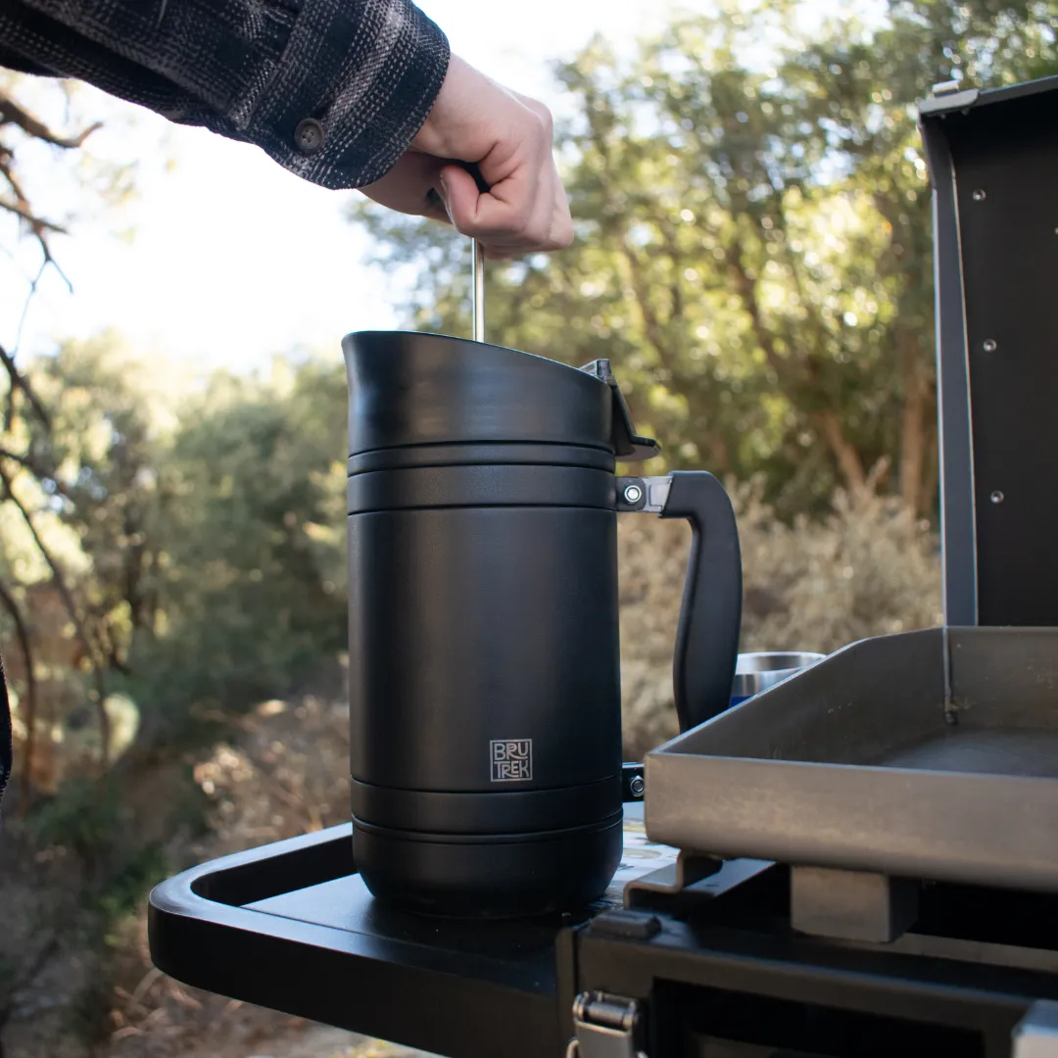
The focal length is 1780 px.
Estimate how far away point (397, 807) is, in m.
0.689
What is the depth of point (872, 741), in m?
0.724
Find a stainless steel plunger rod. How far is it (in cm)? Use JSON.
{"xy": [478, 290], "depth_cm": 72.8}
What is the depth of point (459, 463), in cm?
68.1
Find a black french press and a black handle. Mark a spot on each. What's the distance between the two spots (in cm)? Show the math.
Black french press: at (505, 618), depth ≈ 67.8 cm
Black handle: at (705, 598), depth ≈ 73.3 cm
Difference across the image ≈ 8.2 cm
Depth difference = 73.3 - 67.8 = 5.5 cm
Total distance = sqrt(difference across the image^2 + depth difference^2) = sqrt(8.2^2 + 5.5^2) = 9.9 cm
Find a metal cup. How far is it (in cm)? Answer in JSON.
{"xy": [767, 671], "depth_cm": 80.6}
